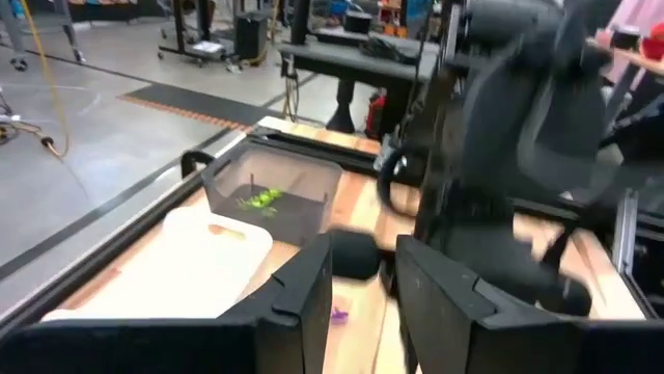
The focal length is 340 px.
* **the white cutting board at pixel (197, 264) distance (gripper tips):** 40 cm.
